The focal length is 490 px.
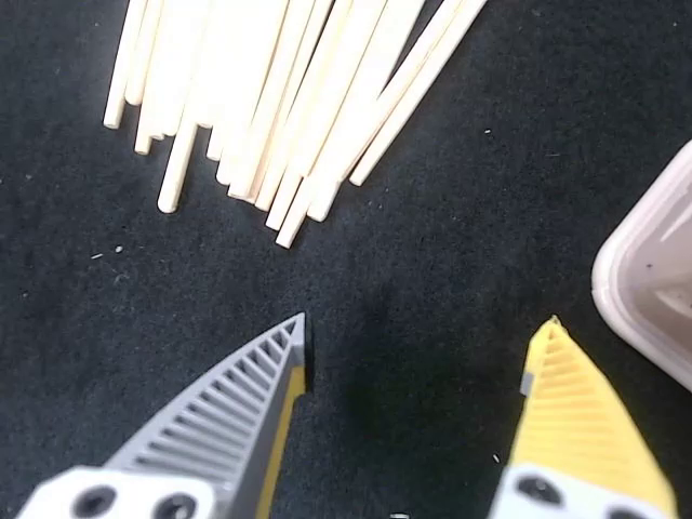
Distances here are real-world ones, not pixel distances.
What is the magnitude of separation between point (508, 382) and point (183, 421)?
0.108m

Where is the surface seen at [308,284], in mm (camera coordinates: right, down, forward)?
(-14, 10, 179)

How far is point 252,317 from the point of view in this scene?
7.24 inches

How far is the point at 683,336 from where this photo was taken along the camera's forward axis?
5.87 inches

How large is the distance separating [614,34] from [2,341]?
0.857 feet

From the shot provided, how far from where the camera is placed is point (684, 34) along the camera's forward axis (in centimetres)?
16.7

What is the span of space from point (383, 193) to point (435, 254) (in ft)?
0.098

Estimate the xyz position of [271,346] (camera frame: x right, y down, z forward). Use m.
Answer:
(-0.019, 0.023, 0.128)

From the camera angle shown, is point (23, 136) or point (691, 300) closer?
point (691, 300)

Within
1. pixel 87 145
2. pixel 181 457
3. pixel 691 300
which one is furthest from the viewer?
pixel 87 145

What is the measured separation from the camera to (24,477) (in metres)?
0.195

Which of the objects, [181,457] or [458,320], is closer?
[181,457]

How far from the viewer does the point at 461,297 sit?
170mm

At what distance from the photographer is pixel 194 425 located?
0.323 ft

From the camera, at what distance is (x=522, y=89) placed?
176 mm

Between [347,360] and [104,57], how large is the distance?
170 millimetres

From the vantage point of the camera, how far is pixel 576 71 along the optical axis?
17.4cm

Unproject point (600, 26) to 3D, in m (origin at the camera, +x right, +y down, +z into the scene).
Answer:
(0.090, -0.082, 0.173)

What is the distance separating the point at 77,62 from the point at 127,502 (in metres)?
0.210

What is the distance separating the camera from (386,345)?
173 millimetres

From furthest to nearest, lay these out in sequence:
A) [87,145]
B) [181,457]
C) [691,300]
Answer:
[87,145] → [691,300] → [181,457]

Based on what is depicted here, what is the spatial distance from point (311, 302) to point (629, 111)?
0.424ft
